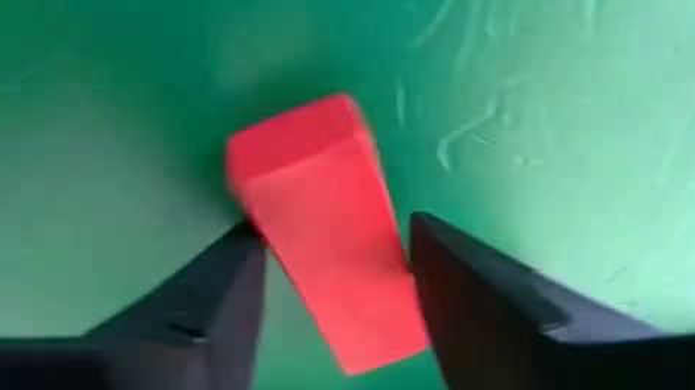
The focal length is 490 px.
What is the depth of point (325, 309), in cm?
10.2
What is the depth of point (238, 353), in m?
0.078
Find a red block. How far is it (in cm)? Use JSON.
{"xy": [303, 172], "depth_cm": 8.2}
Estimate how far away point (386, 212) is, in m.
0.090
